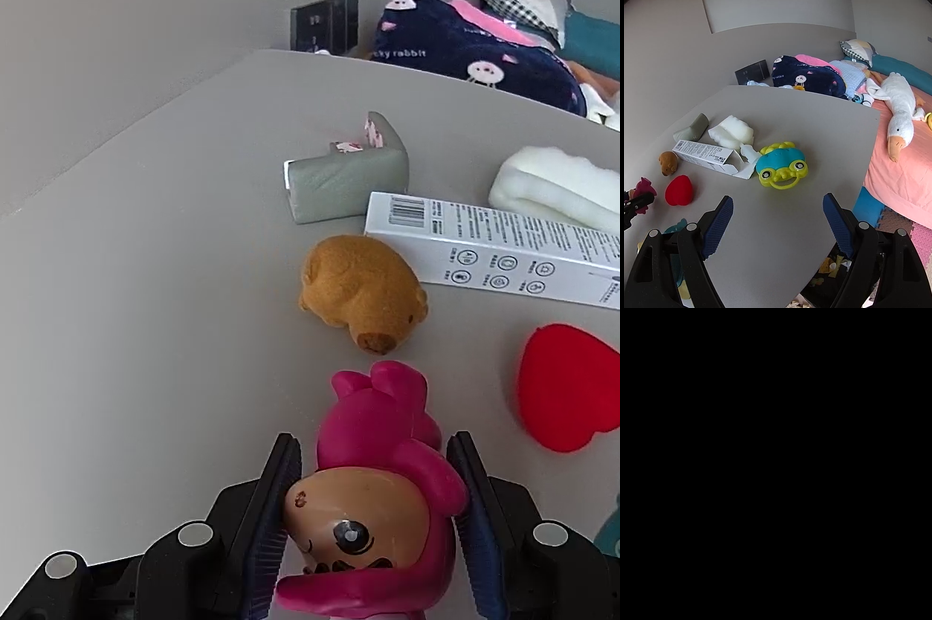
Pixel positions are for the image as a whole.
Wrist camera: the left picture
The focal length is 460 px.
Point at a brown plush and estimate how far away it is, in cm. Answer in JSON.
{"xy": [363, 289], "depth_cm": 15.3}
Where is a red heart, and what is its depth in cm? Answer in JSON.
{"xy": [579, 393], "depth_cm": 13.9}
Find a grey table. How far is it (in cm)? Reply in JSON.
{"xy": [77, 318], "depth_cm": 16.6}
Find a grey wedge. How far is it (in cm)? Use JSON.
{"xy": [348, 185], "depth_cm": 19.6}
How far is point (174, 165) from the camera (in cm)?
24.3
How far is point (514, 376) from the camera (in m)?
0.168
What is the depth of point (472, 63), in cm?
49.6
